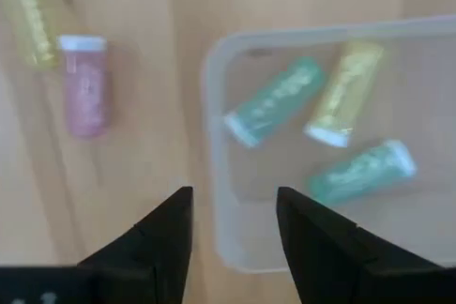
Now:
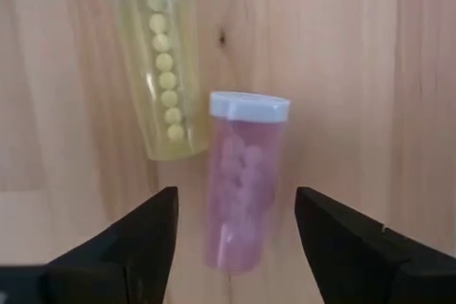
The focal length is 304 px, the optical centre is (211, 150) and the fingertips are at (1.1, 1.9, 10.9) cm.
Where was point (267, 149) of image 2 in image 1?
[96, 66]
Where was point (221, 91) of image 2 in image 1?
[67, 35]
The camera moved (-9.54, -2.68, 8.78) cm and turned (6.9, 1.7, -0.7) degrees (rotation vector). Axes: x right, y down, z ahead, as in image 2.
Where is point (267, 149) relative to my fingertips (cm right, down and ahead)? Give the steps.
Match in image 1: (96, 66)
Lens distortion: small
Without the rotation = (96, 66) rotated by (-6.9, -1.7, 0.7) degrees = (89, 102)
Shift in x = 89 - 267 = -178 px
Pixels from centre = 89 - 211 = -122 px
Depth = (focal length · move right - pixels from centre · move ahead) / shift = (304 · (-9.54) - (-122) · 8.78) / (-178) = (-2900.16 - (-1071.16)) / (-178) = -1829 / (-178) = 10.3 cm
Right of the camera = (x - centre x) · depth / focal length = (267 - 211) · 10.3 / 304 = 1.9 cm
Down from the camera = (y - centre y) · depth / focal length = (149 - 150) · 10.3 / 304 = 0.0 cm
From the fingertips = (right, down, depth) - fingertips = (1.9, 0.0, 10.3) - (1.1, 1.9, 10.9) = (0.8, -1.9, -0.6) cm
Between the fingers? no
